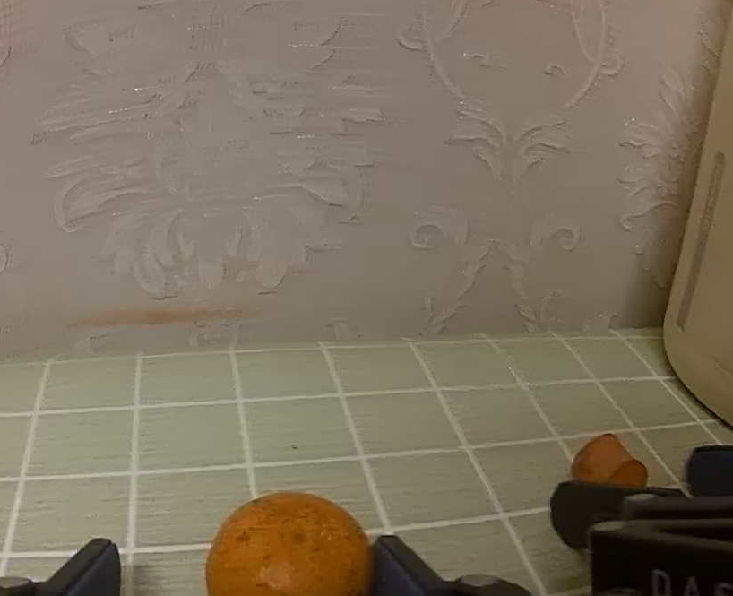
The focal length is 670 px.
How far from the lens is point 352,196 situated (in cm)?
29.4

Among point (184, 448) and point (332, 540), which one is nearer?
point (332, 540)

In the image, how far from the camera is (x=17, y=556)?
0.158 m

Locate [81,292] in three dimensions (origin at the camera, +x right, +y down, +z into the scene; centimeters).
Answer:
(-12.5, -0.5, 27.6)

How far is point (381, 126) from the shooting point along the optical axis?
285mm

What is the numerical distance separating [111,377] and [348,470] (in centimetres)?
10.4

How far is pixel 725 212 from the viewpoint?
0.820 feet

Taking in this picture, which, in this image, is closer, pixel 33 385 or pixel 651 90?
pixel 33 385

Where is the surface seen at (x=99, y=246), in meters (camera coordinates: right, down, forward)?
(-0.113, -0.025, 0.271)

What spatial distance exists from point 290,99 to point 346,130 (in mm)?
28

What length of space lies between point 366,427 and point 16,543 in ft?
0.401

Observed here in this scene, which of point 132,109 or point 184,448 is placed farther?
point 132,109

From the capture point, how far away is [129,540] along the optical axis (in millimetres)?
170

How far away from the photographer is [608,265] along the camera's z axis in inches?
13.50

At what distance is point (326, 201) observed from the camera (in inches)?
11.48

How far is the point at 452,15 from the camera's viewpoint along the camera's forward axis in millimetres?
273

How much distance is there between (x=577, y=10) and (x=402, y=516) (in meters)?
0.240
